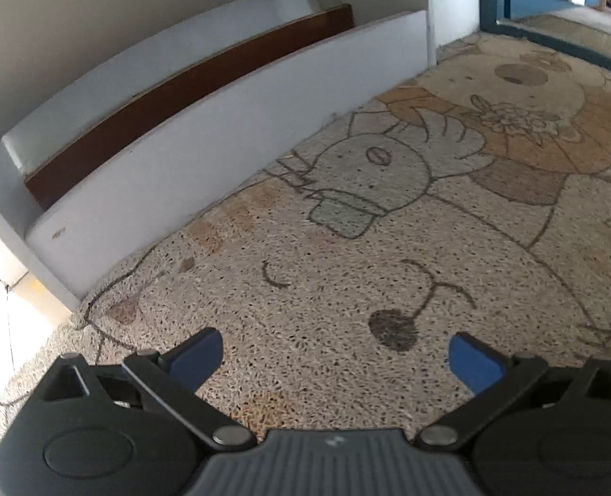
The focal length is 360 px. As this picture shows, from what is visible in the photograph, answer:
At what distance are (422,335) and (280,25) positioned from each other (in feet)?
1.32

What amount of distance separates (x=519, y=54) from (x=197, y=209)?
0.50 metres

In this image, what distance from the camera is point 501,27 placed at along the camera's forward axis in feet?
1.53

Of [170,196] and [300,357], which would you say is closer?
[300,357]

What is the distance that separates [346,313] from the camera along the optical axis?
0.654 ft

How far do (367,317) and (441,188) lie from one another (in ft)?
0.40

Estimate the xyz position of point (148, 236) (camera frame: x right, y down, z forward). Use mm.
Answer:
(-128, -9, 268)

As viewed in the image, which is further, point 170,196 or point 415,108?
point 415,108

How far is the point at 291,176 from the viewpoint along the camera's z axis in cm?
29.7

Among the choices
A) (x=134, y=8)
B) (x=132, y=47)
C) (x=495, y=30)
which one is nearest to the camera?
(x=134, y=8)

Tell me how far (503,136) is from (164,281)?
314 millimetres

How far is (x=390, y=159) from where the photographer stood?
0.28m

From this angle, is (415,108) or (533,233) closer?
(533,233)

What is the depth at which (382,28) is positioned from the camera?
0.32 metres

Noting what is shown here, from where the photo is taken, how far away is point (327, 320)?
0.656 feet

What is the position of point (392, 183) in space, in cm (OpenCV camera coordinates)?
(6.7, -5.0, 26.4)

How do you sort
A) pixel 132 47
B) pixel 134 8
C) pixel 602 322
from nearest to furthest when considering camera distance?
pixel 602 322, pixel 134 8, pixel 132 47

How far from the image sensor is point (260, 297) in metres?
0.22

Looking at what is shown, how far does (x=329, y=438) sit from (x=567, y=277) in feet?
0.64

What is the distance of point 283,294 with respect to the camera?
0.717ft

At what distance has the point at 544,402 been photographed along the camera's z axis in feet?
0.23

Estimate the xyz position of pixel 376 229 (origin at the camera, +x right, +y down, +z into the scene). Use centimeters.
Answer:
(4.8, -1.3, 23.7)

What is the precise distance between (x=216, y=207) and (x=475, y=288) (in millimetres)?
212
